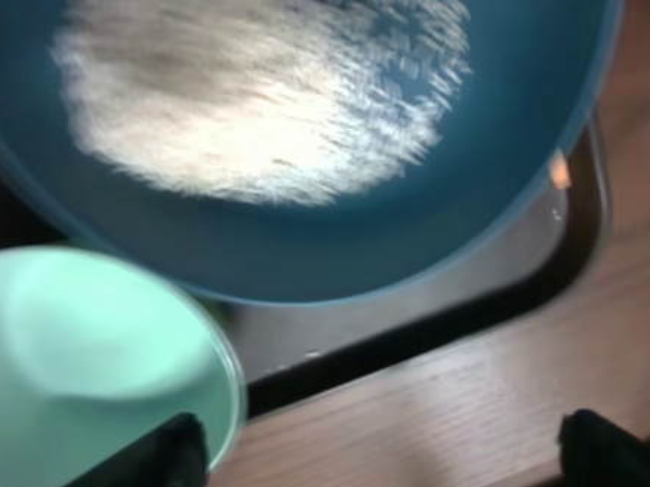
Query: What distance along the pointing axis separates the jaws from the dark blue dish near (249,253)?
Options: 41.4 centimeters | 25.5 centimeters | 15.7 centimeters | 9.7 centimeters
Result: 9.7 centimeters
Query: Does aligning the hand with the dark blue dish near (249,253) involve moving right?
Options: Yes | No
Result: No
